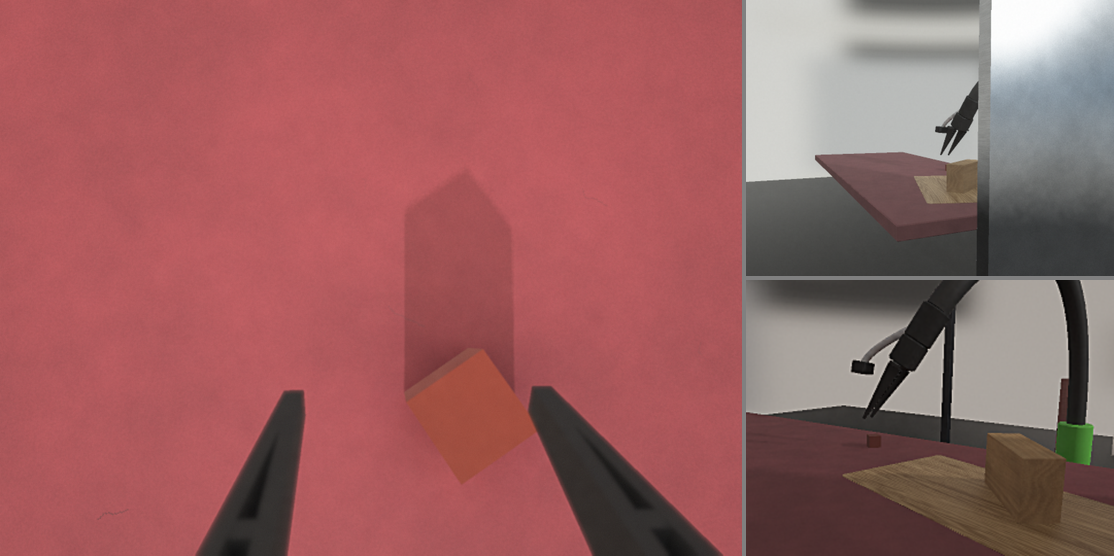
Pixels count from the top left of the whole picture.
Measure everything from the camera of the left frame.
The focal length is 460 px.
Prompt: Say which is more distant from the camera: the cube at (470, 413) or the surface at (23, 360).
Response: The surface at (23, 360).

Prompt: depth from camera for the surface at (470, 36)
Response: Roughly 15 cm.

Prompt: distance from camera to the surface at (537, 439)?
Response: Roughly 13 cm.

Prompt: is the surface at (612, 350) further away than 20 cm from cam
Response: No.

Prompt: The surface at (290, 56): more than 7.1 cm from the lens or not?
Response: Yes.

